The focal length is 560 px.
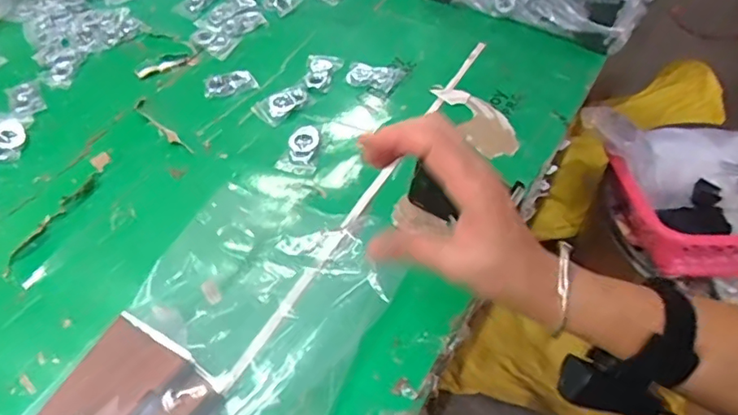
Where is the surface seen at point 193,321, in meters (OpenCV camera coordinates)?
(-0.162, 0.106, 0.515)

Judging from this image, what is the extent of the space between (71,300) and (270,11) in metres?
0.482

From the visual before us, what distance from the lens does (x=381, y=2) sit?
810 mm

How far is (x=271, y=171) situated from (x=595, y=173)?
0.643 metres

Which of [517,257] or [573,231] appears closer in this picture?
[517,257]

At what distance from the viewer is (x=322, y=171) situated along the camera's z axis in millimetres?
621

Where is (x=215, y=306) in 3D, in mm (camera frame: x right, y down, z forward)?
(-145, 94, 528)

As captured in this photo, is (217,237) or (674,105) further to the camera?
(674,105)

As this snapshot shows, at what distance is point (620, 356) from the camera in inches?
14.60

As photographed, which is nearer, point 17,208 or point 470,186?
point 470,186

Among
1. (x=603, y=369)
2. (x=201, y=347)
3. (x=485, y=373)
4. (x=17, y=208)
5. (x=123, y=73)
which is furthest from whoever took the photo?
(x=485, y=373)

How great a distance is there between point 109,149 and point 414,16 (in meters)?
0.448

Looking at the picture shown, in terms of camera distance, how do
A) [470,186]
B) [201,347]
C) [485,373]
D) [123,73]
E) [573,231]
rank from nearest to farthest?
1. [470,186]
2. [201,347]
3. [123,73]
4. [485,373]
5. [573,231]

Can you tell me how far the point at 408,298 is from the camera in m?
0.513

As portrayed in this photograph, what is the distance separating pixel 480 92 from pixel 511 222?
0.512m

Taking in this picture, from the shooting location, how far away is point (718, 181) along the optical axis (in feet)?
2.487

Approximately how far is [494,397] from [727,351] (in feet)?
2.326

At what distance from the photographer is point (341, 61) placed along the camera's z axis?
73.2 centimetres

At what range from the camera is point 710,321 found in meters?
0.376

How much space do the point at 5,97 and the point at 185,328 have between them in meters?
0.428

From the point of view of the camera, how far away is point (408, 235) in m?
0.346

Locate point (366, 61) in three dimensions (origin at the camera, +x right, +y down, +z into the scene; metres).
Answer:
(-0.003, -0.198, 0.755)

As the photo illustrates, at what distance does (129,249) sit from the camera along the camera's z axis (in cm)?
56.6
